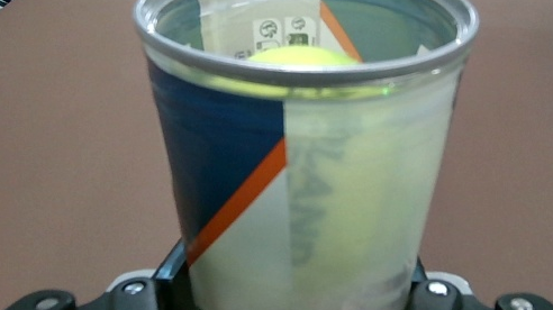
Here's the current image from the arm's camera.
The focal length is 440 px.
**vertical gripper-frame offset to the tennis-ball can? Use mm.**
56 mm up

